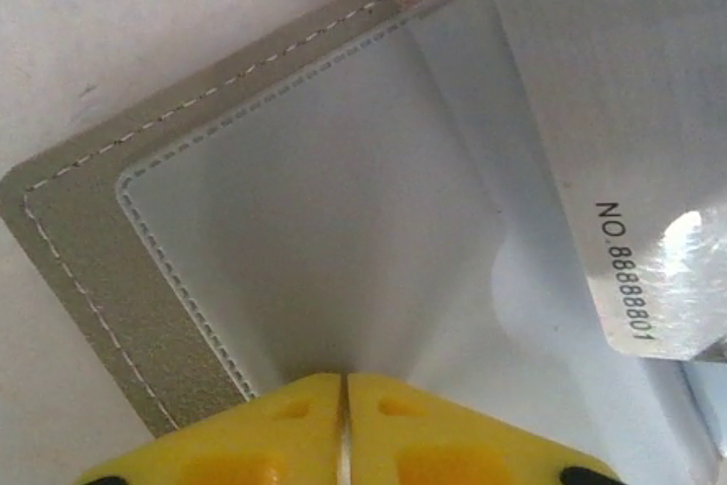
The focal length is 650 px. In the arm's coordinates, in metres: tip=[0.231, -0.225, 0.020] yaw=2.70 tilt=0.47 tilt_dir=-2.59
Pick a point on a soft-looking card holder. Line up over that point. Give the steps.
Soft-looking card holder: pixel (302, 218)
Going straight down, the gripper lands at: (336, 394)
Offset right in the picture ≈ -0.005 m
Offset up in the picture ≈ 0.026 m
Picture right, in the arm's axes = (cos(yaw), sin(yaw)) = (cos(2.70), sin(2.70)) = (-0.904, 0.427)
Picture up, in the arm's axes = (-sin(yaw), cos(yaw)) = (-0.427, -0.904)
Move = offset right * picture right + offset up * picture up = -0.005 * (-0.904, 0.427) + 0.026 * (-0.427, -0.904) = (-0.007, -0.026) m
Goal = tip + move = (0.231, -0.225) + (-0.007, -0.026) = (0.224, -0.251) m
Length of the move = sqrt((-0.007)^2 + (-0.026)^2) = 0.027 m
Lined up to begin with (within 0.02 m)? 0.027 >= 0.02, so no
